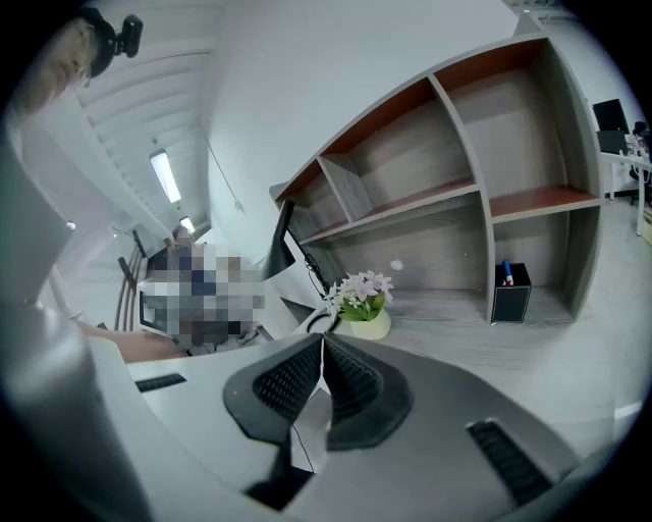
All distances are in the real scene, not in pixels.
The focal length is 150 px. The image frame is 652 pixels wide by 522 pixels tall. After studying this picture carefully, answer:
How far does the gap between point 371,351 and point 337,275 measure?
67.8 cm

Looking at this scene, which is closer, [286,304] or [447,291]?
[447,291]

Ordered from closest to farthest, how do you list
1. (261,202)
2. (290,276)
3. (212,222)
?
(261,202) → (290,276) → (212,222)

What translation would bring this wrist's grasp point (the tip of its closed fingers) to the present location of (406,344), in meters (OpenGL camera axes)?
(0.233, -0.183, -0.265)

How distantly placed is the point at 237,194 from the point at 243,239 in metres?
0.694

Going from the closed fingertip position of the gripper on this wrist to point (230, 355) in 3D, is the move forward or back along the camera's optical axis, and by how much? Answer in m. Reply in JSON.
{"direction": "back", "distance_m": 0.038}

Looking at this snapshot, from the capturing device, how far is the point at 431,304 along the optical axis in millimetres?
443

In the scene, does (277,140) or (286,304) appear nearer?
(277,140)

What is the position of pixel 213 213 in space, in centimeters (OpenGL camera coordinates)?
(-233.9, 96.4, -269.8)

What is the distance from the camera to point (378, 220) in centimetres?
49.3

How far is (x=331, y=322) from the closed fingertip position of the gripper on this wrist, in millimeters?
542

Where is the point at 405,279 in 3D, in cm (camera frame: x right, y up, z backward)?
(30.9, -7.7, -55.7)

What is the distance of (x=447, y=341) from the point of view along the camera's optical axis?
0.309 metres

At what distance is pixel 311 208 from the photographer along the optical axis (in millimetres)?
687

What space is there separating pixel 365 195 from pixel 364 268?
33.1cm

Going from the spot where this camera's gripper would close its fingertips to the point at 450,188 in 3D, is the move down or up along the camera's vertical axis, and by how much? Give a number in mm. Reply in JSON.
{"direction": "up", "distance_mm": 202}

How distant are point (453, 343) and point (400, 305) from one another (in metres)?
0.233

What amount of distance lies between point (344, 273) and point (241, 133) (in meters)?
1.120

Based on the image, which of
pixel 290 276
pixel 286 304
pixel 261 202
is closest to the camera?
pixel 261 202

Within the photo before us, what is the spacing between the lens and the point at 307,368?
0.087 m

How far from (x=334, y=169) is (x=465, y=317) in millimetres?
554

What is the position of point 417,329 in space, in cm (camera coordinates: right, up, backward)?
(26.8, -20.6, -39.4)

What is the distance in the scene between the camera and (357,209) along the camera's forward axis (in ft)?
1.413

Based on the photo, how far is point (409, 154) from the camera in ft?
1.087

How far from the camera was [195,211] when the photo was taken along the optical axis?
304.4 cm

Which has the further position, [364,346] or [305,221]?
[305,221]

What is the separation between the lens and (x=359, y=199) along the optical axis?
0.444 meters
